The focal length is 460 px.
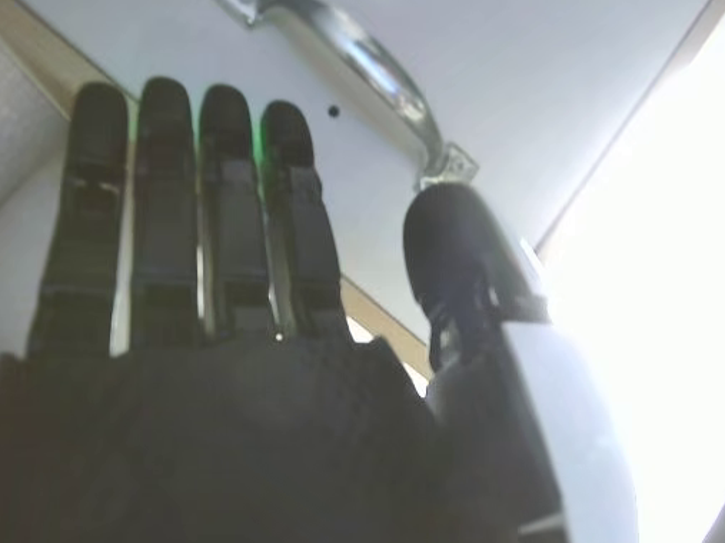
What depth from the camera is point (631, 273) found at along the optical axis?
1.586ft

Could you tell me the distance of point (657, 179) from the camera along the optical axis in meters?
0.49

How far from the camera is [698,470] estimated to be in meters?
0.52

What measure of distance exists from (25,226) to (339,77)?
28.7cm

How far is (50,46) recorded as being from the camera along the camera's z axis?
166mm

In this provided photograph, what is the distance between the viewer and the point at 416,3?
21.3 cm

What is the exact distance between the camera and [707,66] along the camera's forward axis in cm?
50.1

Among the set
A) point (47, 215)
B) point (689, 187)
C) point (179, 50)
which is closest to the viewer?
point (179, 50)

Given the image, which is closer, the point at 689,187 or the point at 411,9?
the point at 411,9

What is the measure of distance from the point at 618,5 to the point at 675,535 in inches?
22.37

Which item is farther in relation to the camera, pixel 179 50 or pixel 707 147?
pixel 707 147

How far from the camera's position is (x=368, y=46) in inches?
7.39

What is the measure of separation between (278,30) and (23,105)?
17.7 centimetres

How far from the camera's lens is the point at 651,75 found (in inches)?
9.97

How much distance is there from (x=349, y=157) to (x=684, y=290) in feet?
1.54

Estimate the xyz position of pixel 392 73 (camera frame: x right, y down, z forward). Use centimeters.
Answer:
(1.2, -8.2, 19.2)

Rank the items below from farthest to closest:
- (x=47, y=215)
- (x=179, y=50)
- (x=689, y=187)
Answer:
(x=689, y=187) → (x=47, y=215) → (x=179, y=50)

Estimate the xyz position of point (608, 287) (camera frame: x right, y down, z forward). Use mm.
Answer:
(253, 17, 477)

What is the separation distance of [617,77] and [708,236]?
36.6cm

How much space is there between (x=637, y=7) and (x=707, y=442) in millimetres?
498

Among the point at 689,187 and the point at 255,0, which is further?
the point at 689,187

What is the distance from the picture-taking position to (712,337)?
0.52m

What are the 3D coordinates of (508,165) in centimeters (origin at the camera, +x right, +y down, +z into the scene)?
(7.2, -5.3, 23.1)
